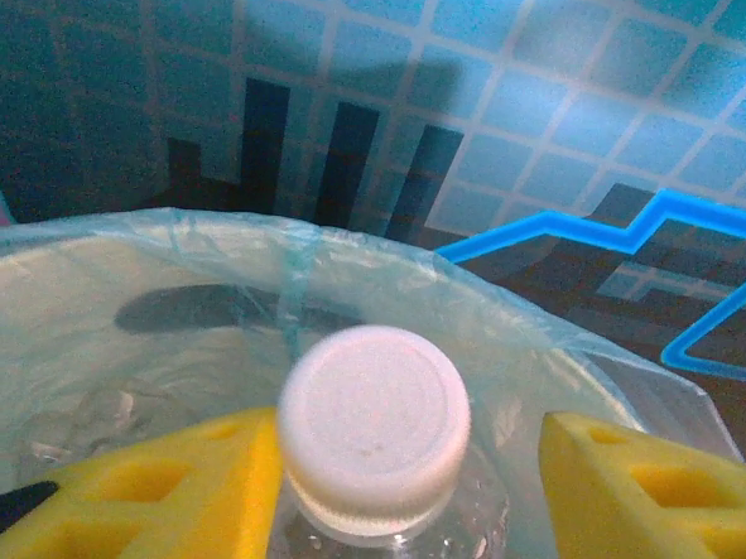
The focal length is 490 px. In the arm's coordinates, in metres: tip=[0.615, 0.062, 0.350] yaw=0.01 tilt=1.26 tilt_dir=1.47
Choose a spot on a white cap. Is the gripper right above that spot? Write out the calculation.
White cap: at (374, 427)
Going straight down, the gripper lands at: (410, 435)
Gap right in the image ≈ -0.009 m
Gap up in the image ≈ -0.005 m
Image right, in the arm's axes = (cos(yaw), sin(yaw)) = (cos(0.01), sin(0.01)) = (1.000, 0.010)
Image up, in the arm's axes = (-sin(yaw), cos(yaw)) = (-0.010, 1.000)
Move = gap right × image right + gap up × image up = -0.009 × (1.000, 0.010) + (-0.005) × (-0.010, 1.000) = (-0.009, -0.005) m
Goal = tip + move = (0.615, 0.062) + (-0.009, -0.005) = (0.606, 0.057) m
Length of the move = √((-0.009)² + (-0.005)²) = 0.010 m
Lined up (within 0.02 m)? 0.010 < 0.02, so yes
